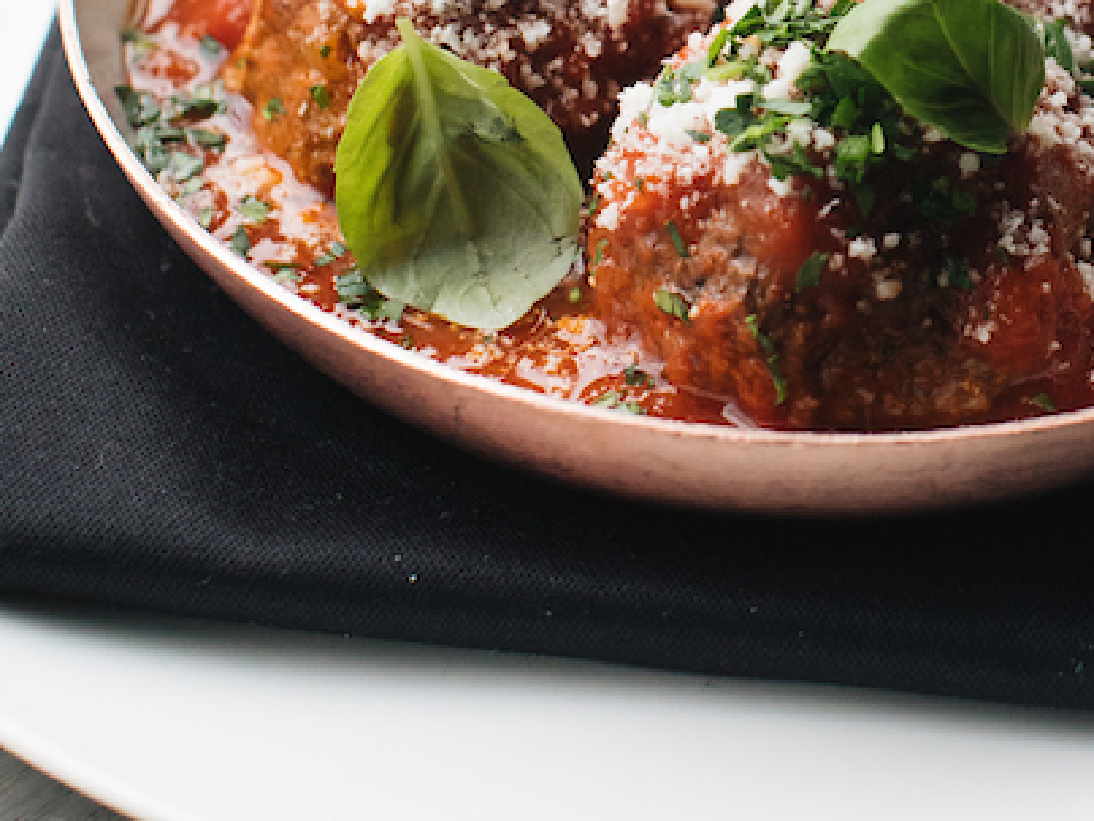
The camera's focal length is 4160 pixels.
The breadth of the green herb garnish at (456,188) is about 1.1 inches.
Relative to the camera, the black cloth napkin sits at a depth of 18.5 inches.
